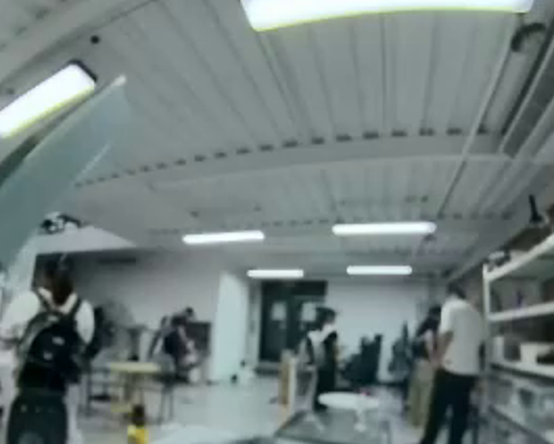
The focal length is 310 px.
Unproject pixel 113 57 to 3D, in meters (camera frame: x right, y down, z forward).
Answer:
(-1.120, -1.212, 2.029)

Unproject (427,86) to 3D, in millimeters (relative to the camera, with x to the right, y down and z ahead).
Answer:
(1101, -1020, 2222)

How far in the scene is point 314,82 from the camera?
231.7cm

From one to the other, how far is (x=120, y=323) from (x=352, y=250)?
4.91 m

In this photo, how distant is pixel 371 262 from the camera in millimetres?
6137

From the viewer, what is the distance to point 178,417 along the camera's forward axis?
10.933 feet

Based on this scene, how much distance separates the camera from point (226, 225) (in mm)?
5285

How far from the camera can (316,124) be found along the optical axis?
2.79 metres

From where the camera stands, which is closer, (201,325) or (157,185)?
(157,185)

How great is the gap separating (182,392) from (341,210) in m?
3.97

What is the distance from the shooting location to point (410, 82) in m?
2.21

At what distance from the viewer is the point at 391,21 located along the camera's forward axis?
176.1 centimetres

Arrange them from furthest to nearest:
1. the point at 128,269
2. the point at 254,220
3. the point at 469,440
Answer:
the point at 128,269 > the point at 254,220 > the point at 469,440

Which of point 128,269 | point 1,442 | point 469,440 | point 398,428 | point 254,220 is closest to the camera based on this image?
point 1,442

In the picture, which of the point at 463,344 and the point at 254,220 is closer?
the point at 463,344

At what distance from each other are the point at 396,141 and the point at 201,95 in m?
1.69

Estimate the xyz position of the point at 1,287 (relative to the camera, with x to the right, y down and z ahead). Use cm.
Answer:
(-361.1, 70.4, 319.8)

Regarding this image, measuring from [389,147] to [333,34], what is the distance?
3.882 feet

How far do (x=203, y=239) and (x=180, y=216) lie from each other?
2.127 ft

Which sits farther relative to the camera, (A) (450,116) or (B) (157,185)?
(B) (157,185)

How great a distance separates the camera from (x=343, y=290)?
6.29 metres

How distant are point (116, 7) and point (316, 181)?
2734 mm

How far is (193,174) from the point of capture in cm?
328.7
